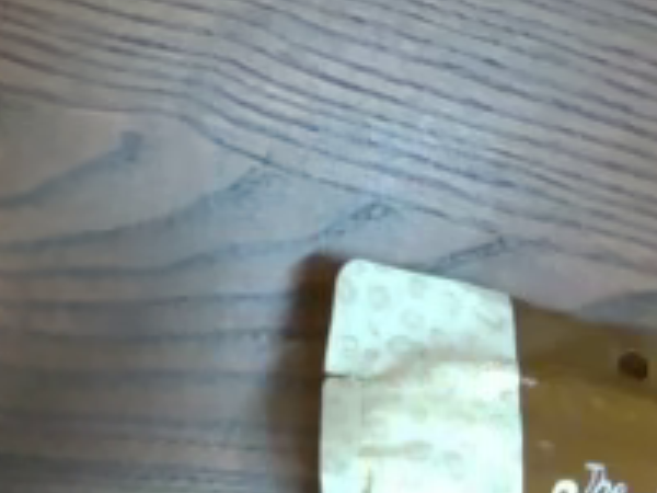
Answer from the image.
Find the distance between pixel (362, 31) and pixel (103, 146). I need it in mm. Number only.
=> 68
If you measured straight from pixel (27, 317) to pixel (116, 21) with a ruler, what would you get in mm? Number only.
=> 72
What's the distance to pixel (362, 31) from the camera position in mm? Number only.
=> 259
distance from pixel (471, 50) to pixel (41, 44) in mm? Number only.
=> 103
depth of pixel (41, 44)
I need it in mm. Number only.
=> 241
